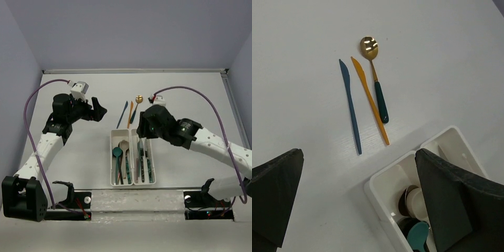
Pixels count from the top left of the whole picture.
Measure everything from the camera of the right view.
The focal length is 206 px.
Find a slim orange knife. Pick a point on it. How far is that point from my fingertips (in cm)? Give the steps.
Where the fingertips would meet: at (359, 151), depth ≈ 14.9 cm
Slim orange knife: at (369, 100), depth ≈ 38.8 cm
Forward = object depth - fingertip depth = 38.8 - 14.9 = 23.9 cm
Right of the fingertips ≈ 1.0 cm
Down from the fingertips ≈ -7.1 cm
Straight-line distance = √(forward² + right² + down²) = √(23.9² + 1.0² + (-7.1)²) = 25.0 cm
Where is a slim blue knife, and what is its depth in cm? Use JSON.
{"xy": [351, 105], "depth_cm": 37.2}
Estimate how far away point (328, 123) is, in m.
0.35
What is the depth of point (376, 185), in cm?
34.2
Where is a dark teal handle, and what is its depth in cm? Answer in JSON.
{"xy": [381, 103], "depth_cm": 38.7}
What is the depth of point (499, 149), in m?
0.46
